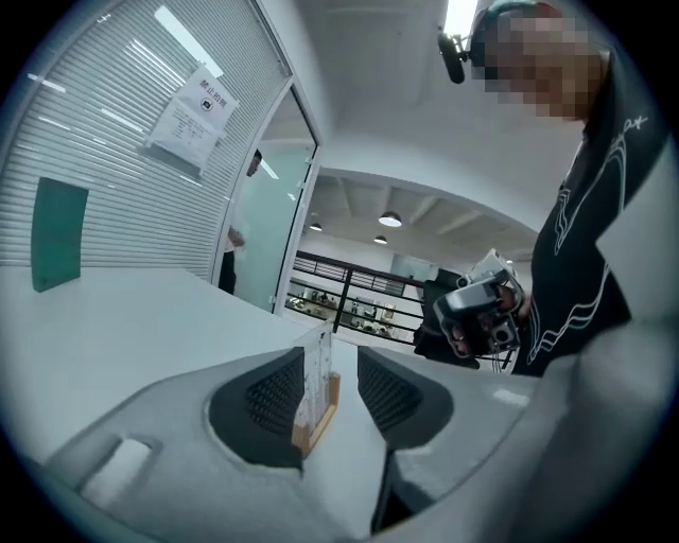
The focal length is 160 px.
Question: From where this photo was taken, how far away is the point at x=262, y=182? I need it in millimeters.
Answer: 1683 millimeters

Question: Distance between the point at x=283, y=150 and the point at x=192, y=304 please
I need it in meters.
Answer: 1.992 meters

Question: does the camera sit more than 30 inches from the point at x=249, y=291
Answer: yep

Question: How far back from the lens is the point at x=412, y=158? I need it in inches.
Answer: 67.7 inches

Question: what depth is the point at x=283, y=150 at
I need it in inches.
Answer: 63.1 inches

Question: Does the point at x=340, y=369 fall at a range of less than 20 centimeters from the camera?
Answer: nope

